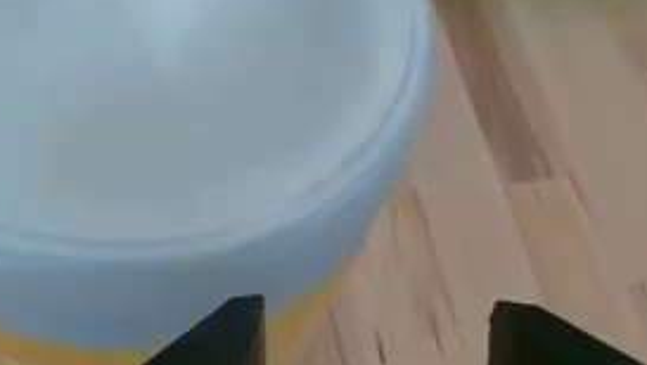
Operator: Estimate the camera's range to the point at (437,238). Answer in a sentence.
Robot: From the look of it, the point at (437,238) is 36.0 centimeters from the camera.
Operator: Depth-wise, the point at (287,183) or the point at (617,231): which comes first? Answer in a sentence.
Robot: Of the two, the point at (287,183) and the point at (617,231), the one nearest the camera is the point at (287,183).
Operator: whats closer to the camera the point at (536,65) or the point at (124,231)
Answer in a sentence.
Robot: Comparing the point at (536,65) with the point at (124,231), the nearer to the camera is the point at (124,231).
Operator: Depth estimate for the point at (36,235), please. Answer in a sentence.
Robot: Along the camera's viewing axis, the point at (36,235) is 10.4 centimeters out.
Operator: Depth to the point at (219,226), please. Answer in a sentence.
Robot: From the lens, the point at (219,226) is about 11.2 centimeters away.
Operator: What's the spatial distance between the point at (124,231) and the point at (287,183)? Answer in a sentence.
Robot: The direct distance between the point at (124,231) and the point at (287,183) works out to 2.5 centimeters.
